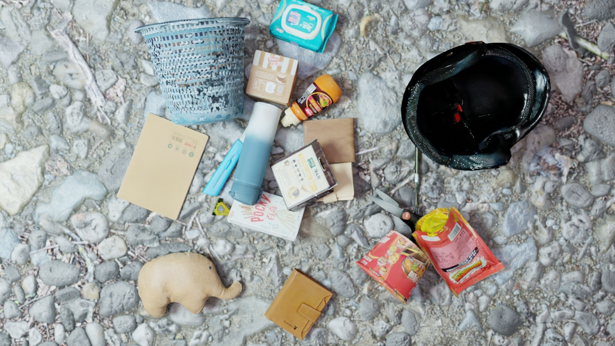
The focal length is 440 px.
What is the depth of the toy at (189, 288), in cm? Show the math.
Edges: (137, 292), (241, 283)
Actual size across the view ≈ 23.1 cm
Size in the image = √((241 − 137)² + (292 − 283)²) = 104 px
Depth = focal length × actual size / size in the image = 440 × 23.1 / 104 = 97.7 cm
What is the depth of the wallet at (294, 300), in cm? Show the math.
Edges: (313, 279), (282, 328)
Actual size across the view ≈ 13.2 cm
Size in the image = √((313 − 282)² + (328 − 279)²) = 58 px
Depth = focal length × actual size / size in the image = 440 × 13.2 / 58 = 100.1 cm
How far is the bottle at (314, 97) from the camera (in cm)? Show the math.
Edges: (280, 121), (337, 83)
Actual size across the view ≈ 15.0 cm
Size in the image = √((337 − 280)² + (121 − 83)²) = 69 px
Depth = focal length × actual size / size in the image = 440 × 15.0 / 69 = 95.7 cm
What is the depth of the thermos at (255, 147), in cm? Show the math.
Edges: (268, 103), (243, 203)
Actual size across the view ≈ 22.3 cm
Size in the image = √((268 − 243)² + (203 − 103)²) = 103 px
Depth = focal length × actual size / size in the image = 440 × 22.3 / 103 = 95.3 cm
